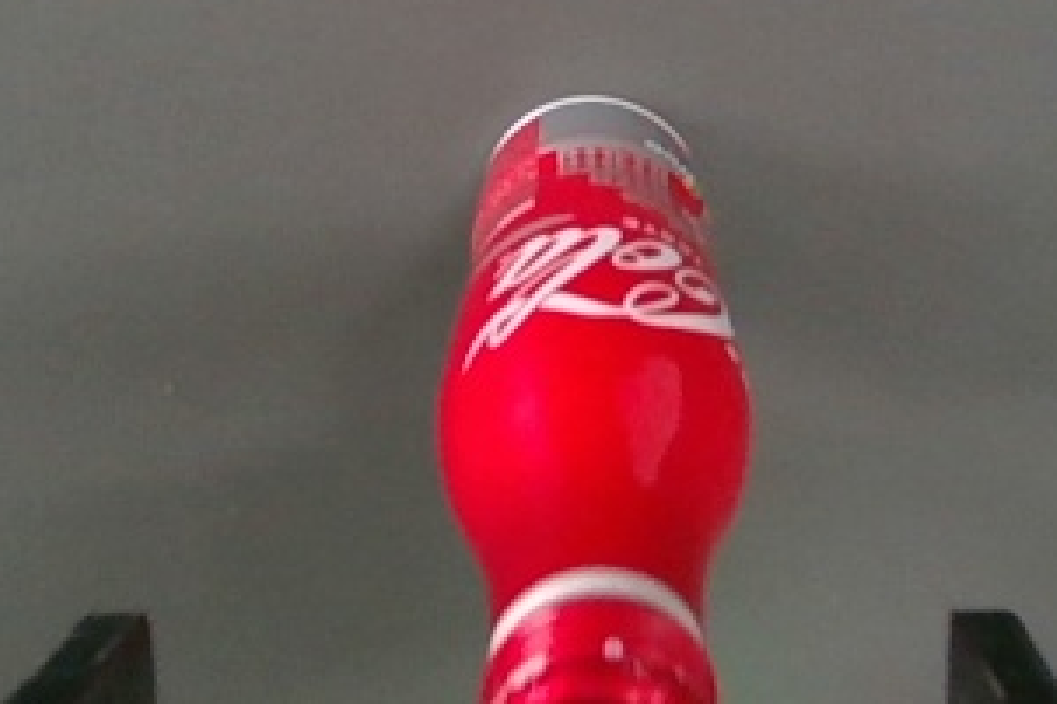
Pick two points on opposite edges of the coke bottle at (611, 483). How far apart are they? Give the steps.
Real size ~ 4.2 cm
Opposite edges: (446, 483), (740, 483)
Size in the image = 740 - 446 = 294 px
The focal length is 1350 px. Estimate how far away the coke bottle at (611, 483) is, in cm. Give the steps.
Distance = focal length * real size / size in the image = 1350 * 4.2 / 294 = 19.3 cm
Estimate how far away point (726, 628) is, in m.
0.361
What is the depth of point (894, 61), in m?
0.311
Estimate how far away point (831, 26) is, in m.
0.308
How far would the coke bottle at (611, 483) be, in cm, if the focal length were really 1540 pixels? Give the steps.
Distance = focal length * real size / size in the image = 1540 * 4.2 / 294 = 22.0 cm
